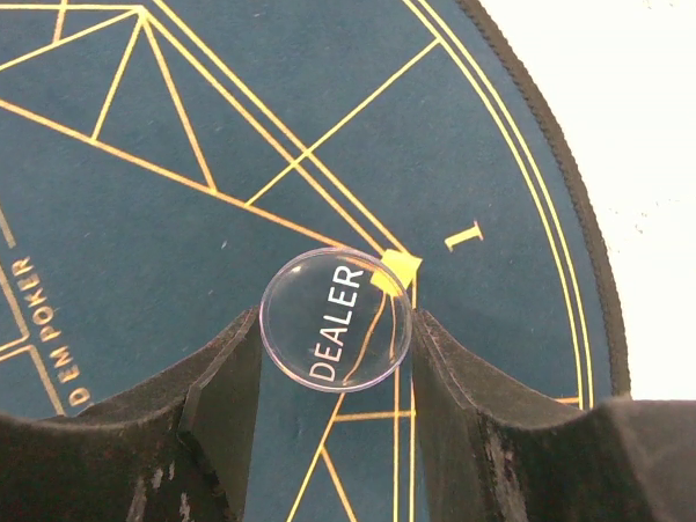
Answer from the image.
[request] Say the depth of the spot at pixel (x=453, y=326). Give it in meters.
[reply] The depth is 0.198 m.
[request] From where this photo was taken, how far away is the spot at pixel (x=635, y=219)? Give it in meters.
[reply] 0.198 m.
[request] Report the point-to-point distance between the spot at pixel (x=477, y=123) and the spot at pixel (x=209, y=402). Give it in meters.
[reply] They're about 0.161 m apart.
